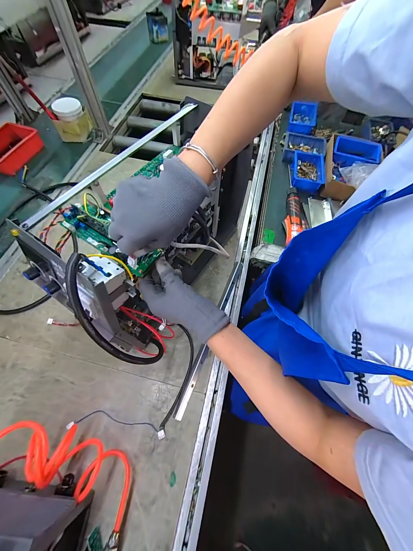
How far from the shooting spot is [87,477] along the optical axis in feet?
1.340

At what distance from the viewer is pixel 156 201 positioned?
0.829 feet

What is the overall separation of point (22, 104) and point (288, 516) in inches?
79.85

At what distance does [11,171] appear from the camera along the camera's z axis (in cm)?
77.2

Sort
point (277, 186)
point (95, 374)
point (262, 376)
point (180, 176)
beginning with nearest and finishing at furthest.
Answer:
1. point (180, 176)
2. point (262, 376)
3. point (95, 374)
4. point (277, 186)

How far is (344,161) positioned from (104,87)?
4.876 feet

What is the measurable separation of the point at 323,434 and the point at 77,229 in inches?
17.78

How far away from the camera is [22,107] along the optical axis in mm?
881

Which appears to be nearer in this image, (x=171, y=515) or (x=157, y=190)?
(x=157, y=190)

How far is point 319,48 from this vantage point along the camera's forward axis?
23.4cm

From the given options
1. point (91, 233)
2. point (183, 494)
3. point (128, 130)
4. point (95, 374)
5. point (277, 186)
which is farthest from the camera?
point (128, 130)

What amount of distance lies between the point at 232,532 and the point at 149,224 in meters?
1.280

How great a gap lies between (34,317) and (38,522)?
0.402 meters

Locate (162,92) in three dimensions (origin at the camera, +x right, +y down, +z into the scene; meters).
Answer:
(-0.217, -0.904, 1.084)

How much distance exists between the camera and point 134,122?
39.24 inches

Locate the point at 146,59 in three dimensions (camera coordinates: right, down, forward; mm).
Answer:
(-352, -1262, 1280)

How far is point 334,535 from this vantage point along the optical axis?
0.884 m

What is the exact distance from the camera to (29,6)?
0.550 metres

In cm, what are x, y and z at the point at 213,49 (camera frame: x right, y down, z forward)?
(3.3, -106.6, 103.5)

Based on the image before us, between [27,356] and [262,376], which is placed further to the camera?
[27,356]

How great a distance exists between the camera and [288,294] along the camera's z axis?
0.984ft

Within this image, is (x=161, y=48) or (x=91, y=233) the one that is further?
(x=161, y=48)

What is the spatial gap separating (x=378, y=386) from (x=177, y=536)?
469 millimetres
